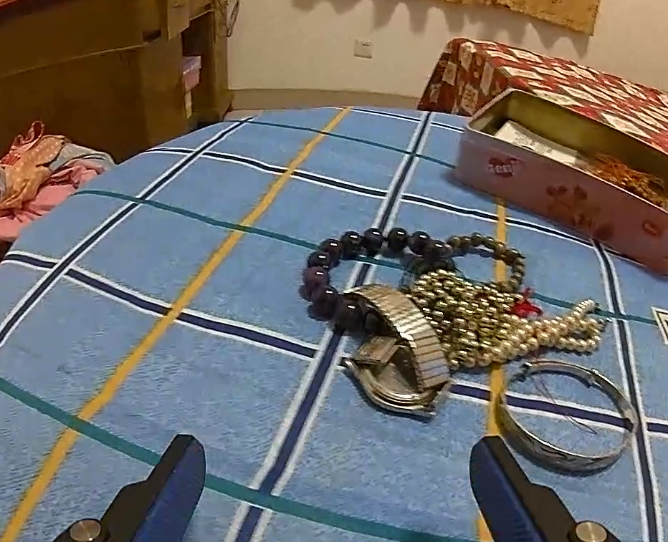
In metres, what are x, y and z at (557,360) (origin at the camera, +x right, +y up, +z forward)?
(0.112, -0.042, 0.198)

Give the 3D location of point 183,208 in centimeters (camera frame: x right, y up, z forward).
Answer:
(-9.7, 4.2, 27.4)

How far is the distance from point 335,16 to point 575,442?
2.199 metres

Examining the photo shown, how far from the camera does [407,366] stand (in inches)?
7.20

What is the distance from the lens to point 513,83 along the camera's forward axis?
2.662ft

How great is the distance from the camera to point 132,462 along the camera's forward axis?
0.138m

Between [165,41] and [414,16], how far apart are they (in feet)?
4.527

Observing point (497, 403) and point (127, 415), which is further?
point (497, 403)

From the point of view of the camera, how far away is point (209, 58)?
1666mm

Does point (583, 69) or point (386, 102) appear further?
point (386, 102)

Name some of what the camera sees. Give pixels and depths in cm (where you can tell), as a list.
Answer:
- round table [160,377]: 17.2 cm
- cluttered wooden cabinet [88,62]: 91.9 cm
- silver bangle [565,413]
- open pink tin [575,191]: 28.7 cm
- purple bead bracelet [332,277]
- pearl necklace [489,320]

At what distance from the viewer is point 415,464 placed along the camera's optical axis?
151 millimetres

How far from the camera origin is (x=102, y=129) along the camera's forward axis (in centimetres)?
104.6

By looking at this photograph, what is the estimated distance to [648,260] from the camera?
0.890 ft

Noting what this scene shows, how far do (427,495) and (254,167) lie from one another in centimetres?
25.9

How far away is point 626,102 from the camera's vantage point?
873mm

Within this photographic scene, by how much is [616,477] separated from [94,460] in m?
0.213

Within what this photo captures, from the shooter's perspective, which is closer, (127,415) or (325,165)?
(127,415)
